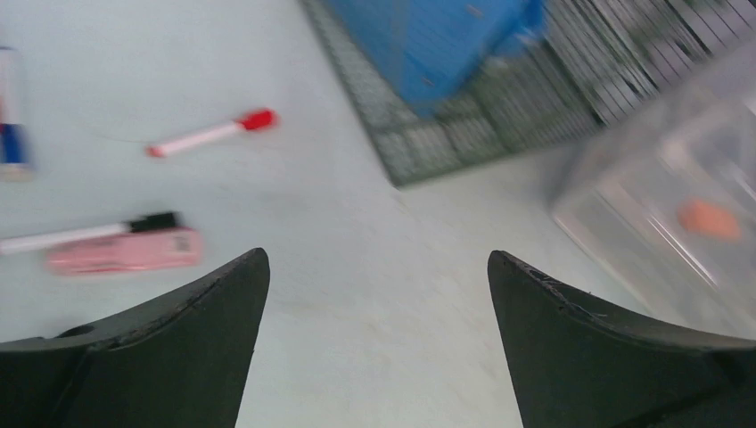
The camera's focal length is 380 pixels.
If I'm facing the camera, should I look to my right or left of the cream-capped pink highlighter at pixel (x=166, y=249) to find the blue marker at pixel (x=14, y=153)?
right
If a robot told to pick up whichever of the blue marker at pixel (x=14, y=153) or the cream-capped pink highlighter at pixel (x=166, y=249) is on the left grabbed the wrong one, which did it grab?
the cream-capped pink highlighter
